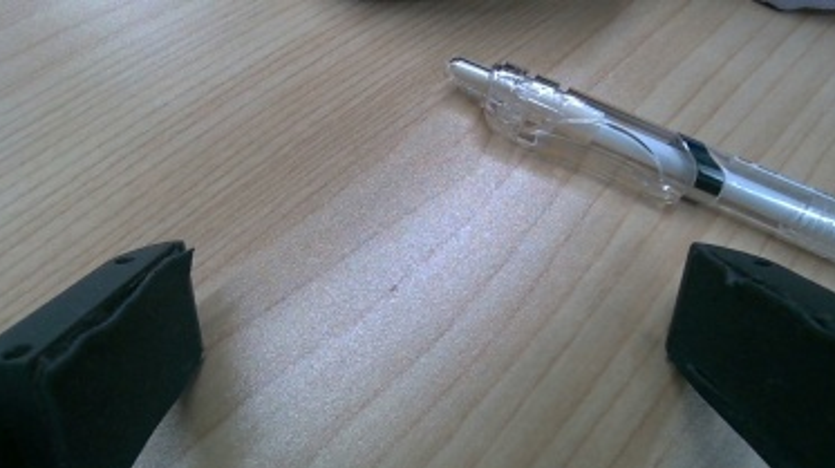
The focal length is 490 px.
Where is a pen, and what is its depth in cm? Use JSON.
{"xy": [610, 144], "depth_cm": 10.9}
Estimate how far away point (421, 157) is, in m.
0.114
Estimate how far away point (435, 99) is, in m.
0.121
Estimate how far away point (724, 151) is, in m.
0.116
